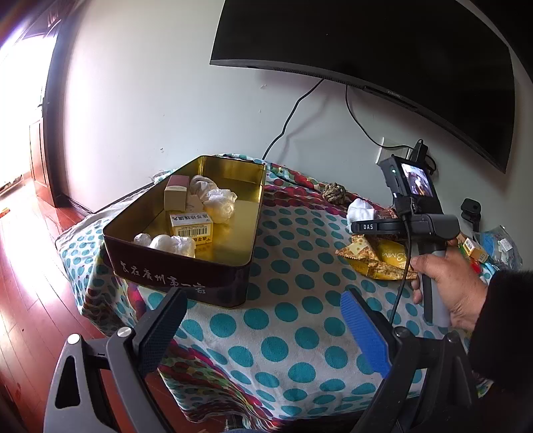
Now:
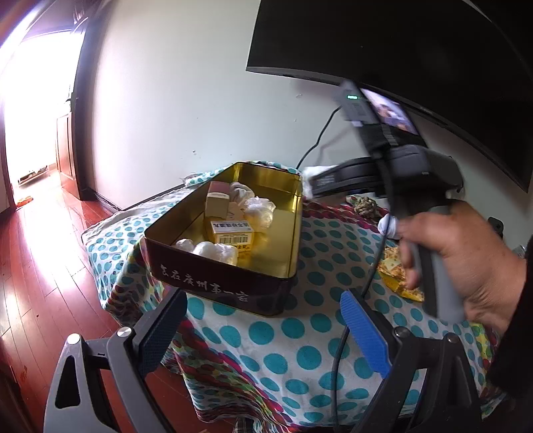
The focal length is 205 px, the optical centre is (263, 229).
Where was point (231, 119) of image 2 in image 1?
[196, 113]
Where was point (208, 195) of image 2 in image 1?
[166, 188]
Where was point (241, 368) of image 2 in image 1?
[212, 362]
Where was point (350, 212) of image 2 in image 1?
[318, 199]
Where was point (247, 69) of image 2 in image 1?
[211, 62]
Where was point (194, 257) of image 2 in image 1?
[152, 251]
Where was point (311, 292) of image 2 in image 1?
[275, 281]
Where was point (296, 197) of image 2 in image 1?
[261, 187]
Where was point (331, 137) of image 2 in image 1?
[297, 125]
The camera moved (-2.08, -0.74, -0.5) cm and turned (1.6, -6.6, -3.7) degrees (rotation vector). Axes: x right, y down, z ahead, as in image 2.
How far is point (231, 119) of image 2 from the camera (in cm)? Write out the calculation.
In image 1: (196, 113)
Lens distortion: too large to triangulate
Estimated depth ≈ 62.3 cm
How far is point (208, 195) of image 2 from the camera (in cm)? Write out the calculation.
In image 1: (166, 188)
Lens distortion: too large to triangulate
Estimated depth ≈ 24.6 cm
